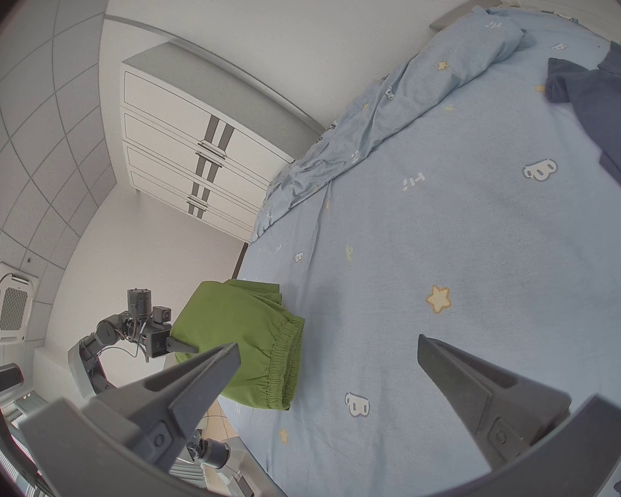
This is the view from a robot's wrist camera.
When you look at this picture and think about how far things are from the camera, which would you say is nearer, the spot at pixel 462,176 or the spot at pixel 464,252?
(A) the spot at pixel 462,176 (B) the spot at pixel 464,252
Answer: B
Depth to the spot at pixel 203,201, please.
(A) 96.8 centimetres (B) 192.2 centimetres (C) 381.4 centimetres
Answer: B
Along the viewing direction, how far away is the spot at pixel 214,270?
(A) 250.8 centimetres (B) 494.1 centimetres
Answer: A
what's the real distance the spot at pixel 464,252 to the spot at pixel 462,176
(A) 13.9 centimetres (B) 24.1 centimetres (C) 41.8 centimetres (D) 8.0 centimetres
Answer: A
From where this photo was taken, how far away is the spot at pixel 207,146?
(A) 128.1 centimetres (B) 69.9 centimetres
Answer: A
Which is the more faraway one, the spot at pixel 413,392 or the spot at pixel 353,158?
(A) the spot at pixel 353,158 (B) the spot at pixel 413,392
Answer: A
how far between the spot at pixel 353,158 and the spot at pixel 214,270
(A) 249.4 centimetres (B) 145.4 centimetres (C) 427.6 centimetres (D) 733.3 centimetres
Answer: A
